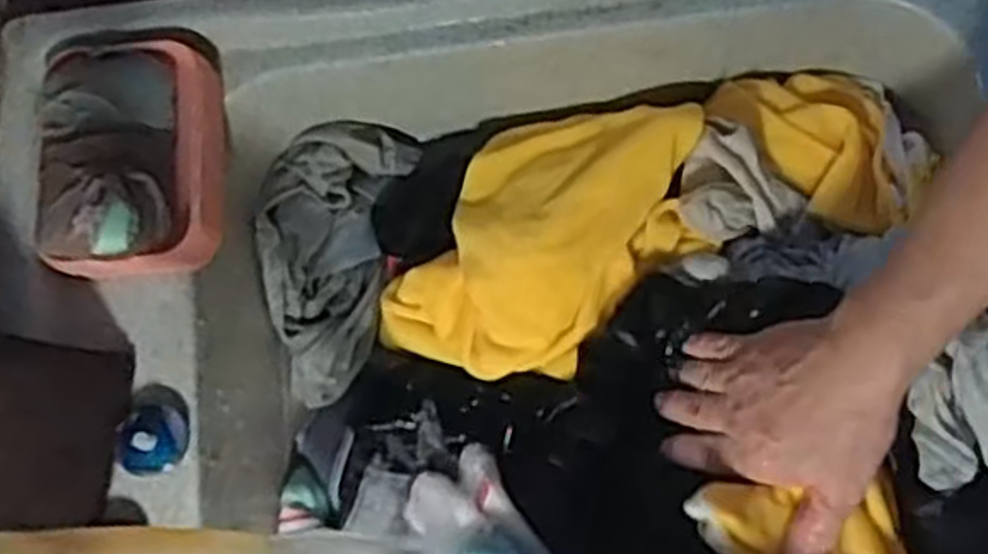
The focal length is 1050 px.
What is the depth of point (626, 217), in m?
0.633
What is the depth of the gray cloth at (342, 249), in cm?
67.1
